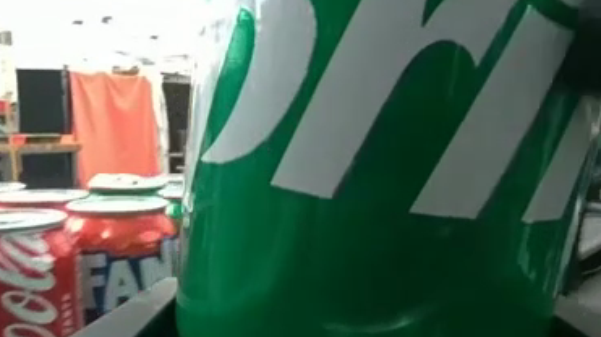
(1) If the green Sprite can @ (392, 132) were pushed straight toward the red Coca-Cola can @ (39, 196), which way would it move from the camera's view, left or right?
Solution: left
(2) If the image is turned a quarter turn clockwise, does the red Coca-Cola can @ (39, 196) end up lower or higher than the green Sprite can @ (392, 132)?
Solution: higher
(3) If you set aside whichever of the green Sprite can @ (392, 132) and the red Coca-Cola can @ (39, 196) is farther from the camera, is the red Coca-Cola can @ (39, 196) what remains?
Solution: no
